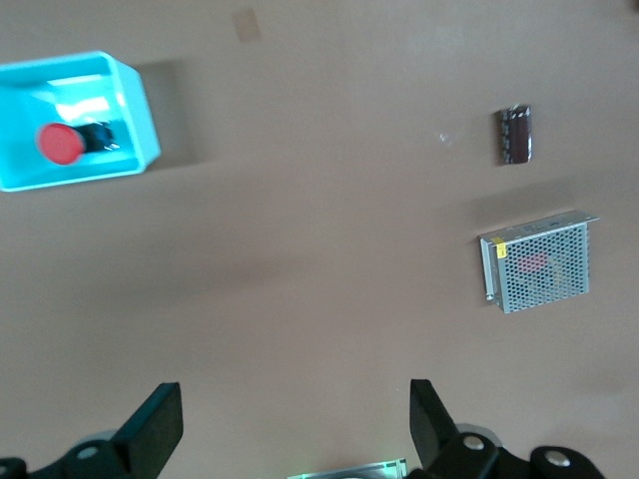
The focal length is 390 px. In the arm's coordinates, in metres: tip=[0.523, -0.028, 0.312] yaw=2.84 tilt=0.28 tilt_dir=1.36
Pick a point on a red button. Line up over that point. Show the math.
Red button: pixel (61, 144)
Spot straight below the gripper: (305, 200)
Gap right in the picture ≈ -0.223 m
Gap up in the picture ≈ 0.080 m
Picture right, in the arm's axes = (cos(yaw), sin(yaw)) = (cos(2.84), sin(2.84)) = (-0.955, 0.297)
Picture up, in the arm's axes = (-sin(yaw), cos(yaw)) = (-0.297, -0.955)
Move = gap right × picture right + gap up × picture up = -0.223 × (-0.955, 0.297) + 0.080 × (-0.297, -0.955) = (0.189, -0.143) m
Goal = tip + move = (0.523, -0.028) + (0.189, -0.143) = (0.712, -0.171) m
Length of the move = √(0.189² + (-0.143)²) = 0.237 m
Lined up to begin with (within 0.02 m)? 0.237 ≥ 0.02, so no
